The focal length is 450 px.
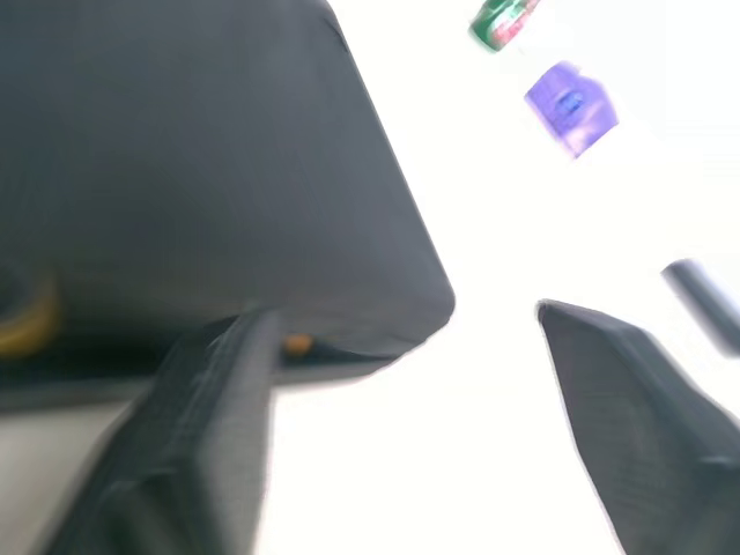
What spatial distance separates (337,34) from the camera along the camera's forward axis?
233 mm

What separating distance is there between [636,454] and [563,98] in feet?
1.976

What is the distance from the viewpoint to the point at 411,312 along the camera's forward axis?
15.6 cm

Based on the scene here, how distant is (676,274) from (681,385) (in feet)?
1.772

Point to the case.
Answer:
(185, 161)

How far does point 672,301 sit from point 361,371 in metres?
0.471

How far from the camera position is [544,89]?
1.914 feet

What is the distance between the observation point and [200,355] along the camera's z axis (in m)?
0.068

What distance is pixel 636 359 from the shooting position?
0.222ft

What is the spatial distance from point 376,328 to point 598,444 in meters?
0.085

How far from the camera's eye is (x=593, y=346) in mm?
78

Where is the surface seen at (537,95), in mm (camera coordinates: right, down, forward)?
(218, -241, 591)

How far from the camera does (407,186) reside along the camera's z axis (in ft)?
0.610

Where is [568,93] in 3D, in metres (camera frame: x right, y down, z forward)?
(0.251, -0.237, 0.573)

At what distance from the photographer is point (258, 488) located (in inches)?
2.76
